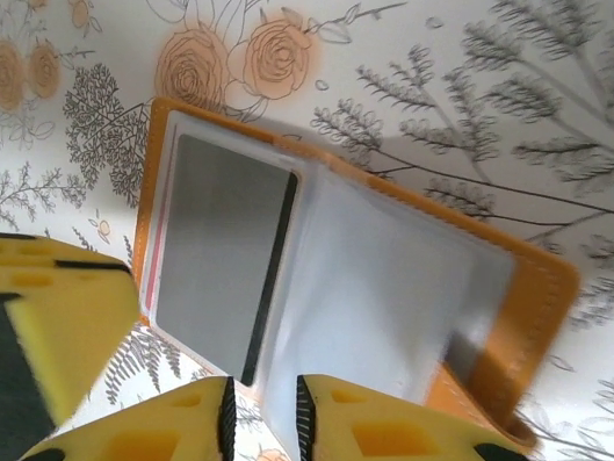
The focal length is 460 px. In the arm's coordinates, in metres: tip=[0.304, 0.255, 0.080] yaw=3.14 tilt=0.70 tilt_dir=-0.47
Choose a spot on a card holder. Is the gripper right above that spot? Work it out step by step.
Card holder: pixel (284, 263)
Going straight down, the gripper lands at: (360, 327)
Gap right in the image ≈ -0.032 m
Gap up in the image ≈ 0.013 m
Image right, in the arm's axes = (cos(yaw), sin(yaw)) = (cos(3.14), sin(3.14)) = (-1.000, 0.002)
Image up, in the arm's axes = (-sin(yaw), cos(yaw)) = (-0.002, -1.000)
Move = gap right * image right + gap up * image up = -0.032 * (-1.000, 0.002) + 0.013 * (-0.002, -1.000) = (0.032, -0.013) m
New position = tip + move = (0.304, 0.255) + (0.032, -0.013) = (0.336, 0.242) m
Length of the move = sqrt(0.032^2 + (-0.013)^2) = 0.035 m
Lined up (within 0.02 m)? 0.035 >= 0.02, so no
